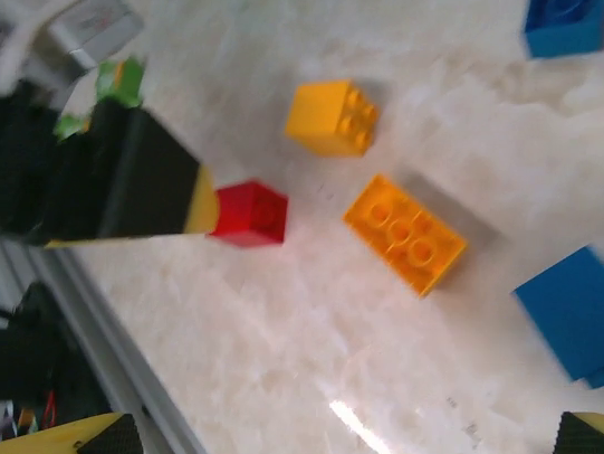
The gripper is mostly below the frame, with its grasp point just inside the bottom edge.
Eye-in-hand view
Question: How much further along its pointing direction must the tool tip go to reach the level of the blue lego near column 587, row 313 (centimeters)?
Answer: Around 6.1 centimeters.

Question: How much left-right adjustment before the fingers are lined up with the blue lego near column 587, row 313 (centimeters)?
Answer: Right by 8.3 centimeters.

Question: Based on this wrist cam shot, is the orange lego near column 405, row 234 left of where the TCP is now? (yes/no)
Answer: No.

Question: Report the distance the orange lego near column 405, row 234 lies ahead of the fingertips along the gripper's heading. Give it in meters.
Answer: Around 0.132 meters.

